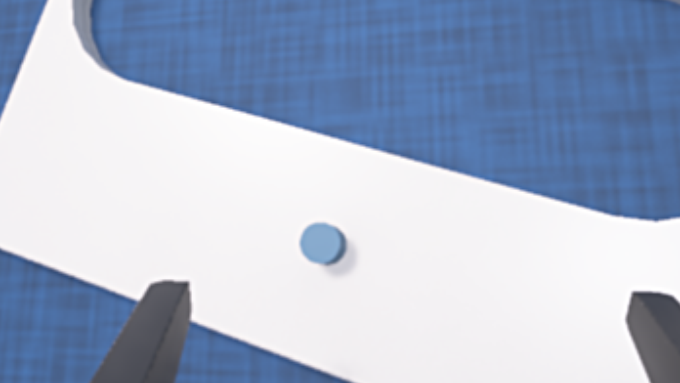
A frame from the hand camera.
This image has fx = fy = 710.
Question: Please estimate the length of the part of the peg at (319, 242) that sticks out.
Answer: 0.006 metres

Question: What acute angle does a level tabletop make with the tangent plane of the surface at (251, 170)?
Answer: 0 deg

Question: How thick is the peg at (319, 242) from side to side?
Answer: 0.008 metres

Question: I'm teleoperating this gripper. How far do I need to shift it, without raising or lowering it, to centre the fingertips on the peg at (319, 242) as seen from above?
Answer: 0.024 metres

